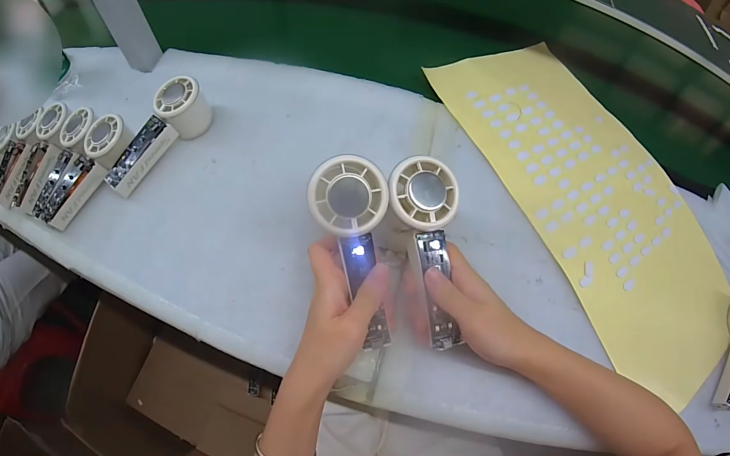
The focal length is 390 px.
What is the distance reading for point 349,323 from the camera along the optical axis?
0.27 meters

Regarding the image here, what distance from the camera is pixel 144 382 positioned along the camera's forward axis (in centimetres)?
86.5

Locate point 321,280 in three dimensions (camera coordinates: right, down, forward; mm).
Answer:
(-32, 39, 286)

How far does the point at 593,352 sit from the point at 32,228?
67.0 cm

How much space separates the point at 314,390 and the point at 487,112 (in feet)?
1.16

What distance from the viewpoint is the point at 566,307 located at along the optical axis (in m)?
0.34

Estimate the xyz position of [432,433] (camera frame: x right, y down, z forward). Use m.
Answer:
(0.097, 0.287, 0.487)

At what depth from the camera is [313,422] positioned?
0.29 metres

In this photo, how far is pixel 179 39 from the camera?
0.98m

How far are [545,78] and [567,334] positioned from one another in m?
0.34

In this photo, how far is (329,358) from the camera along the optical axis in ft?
0.88

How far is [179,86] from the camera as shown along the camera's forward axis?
14.80 inches

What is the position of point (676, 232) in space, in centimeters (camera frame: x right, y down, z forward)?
(38.7, 0.4, 36.8)

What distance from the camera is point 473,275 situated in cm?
29.6

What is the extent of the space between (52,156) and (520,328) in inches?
21.97

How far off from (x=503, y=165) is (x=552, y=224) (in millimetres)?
83

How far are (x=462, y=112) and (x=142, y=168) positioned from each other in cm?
36.8

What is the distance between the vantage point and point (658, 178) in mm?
401
